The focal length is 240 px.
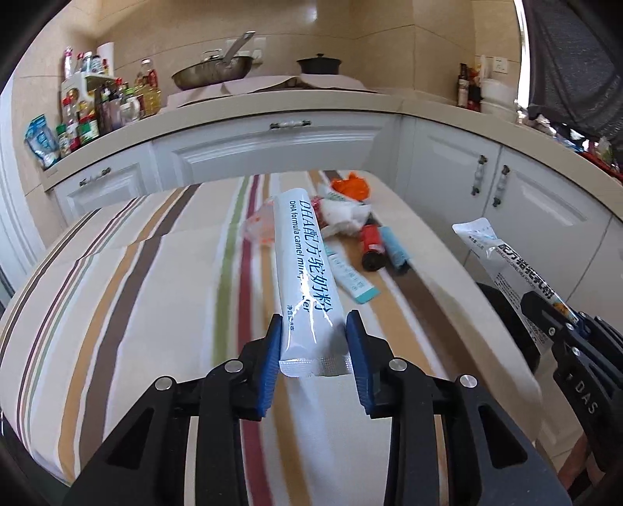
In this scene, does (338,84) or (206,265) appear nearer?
(206,265)

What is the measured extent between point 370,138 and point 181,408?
32.92 inches

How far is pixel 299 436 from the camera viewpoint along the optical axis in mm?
111

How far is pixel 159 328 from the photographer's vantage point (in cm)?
16.8

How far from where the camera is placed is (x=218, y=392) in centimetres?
6.2

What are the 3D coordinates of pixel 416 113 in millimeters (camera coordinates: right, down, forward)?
(330, -481, 618)

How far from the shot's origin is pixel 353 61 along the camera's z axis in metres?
0.941

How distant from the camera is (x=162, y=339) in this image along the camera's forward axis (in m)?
0.159

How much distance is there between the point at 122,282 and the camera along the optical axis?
21.0 cm

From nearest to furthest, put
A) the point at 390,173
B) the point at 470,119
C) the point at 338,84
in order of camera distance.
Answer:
1. the point at 470,119
2. the point at 338,84
3. the point at 390,173

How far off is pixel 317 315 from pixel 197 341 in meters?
0.108

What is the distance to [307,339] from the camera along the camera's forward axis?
11.0 centimetres

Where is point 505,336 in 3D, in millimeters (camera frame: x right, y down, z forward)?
(167, 66, 153)

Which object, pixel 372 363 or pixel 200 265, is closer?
pixel 372 363

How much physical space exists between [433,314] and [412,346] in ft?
0.129

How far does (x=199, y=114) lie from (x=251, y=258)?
0.495m

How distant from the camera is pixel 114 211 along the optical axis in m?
0.385
